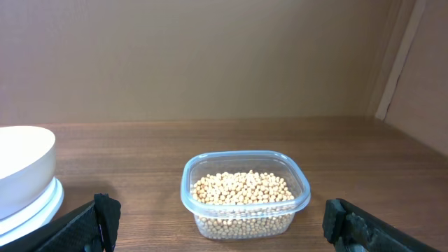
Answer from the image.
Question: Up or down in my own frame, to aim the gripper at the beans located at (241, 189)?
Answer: Down.

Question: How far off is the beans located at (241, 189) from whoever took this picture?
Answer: 31.4 centimetres.

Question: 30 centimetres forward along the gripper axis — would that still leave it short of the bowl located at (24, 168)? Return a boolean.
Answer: False

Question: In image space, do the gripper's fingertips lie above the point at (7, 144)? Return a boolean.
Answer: False.

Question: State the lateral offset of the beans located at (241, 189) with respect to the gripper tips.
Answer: Right by 2.7 centimetres.

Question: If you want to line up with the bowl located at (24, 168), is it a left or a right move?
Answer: Left.

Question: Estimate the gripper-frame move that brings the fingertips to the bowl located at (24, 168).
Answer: Left by 22.7 centimetres / down by 8.0 centimetres / forward by 14.0 centimetres.

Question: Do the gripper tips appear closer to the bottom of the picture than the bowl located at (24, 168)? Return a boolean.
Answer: True.

